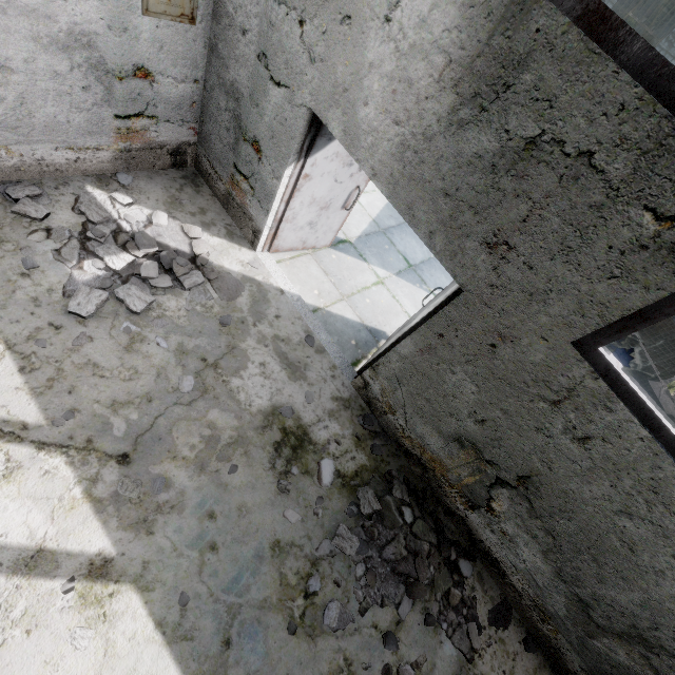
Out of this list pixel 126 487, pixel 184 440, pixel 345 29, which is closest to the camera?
pixel 345 29

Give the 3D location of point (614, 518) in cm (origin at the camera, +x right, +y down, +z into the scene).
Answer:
(233, 152, 284)

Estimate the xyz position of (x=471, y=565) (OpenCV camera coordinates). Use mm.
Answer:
(1658, 2815, 4160)

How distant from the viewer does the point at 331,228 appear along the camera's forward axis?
5.40 meters

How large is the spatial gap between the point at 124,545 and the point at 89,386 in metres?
1.51

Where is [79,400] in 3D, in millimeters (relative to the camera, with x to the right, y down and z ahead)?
(-2471, 601, 3234)

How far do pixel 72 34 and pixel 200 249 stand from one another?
229 centimetres

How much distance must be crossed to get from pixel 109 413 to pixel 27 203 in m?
2.67

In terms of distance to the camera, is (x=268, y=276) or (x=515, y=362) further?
(x=268, y=276)

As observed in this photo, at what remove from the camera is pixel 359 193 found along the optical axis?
4.80 meters

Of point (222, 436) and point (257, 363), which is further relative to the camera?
point (257, 363)

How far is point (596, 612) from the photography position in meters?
3.33

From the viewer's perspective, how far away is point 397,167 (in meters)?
2.98

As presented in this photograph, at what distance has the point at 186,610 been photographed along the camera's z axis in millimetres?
2855

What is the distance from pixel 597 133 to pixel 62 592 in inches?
192

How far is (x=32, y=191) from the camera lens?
3.93m

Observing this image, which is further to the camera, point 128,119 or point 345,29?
point 128,119

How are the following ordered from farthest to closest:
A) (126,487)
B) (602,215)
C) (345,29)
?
(126,487), (345,29), (602,215)

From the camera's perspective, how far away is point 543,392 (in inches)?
112

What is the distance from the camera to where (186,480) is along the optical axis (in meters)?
3.30

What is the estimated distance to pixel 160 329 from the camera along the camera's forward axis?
3896 millimetres

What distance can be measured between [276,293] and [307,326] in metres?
0.65

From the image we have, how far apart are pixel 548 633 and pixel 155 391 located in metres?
5.21
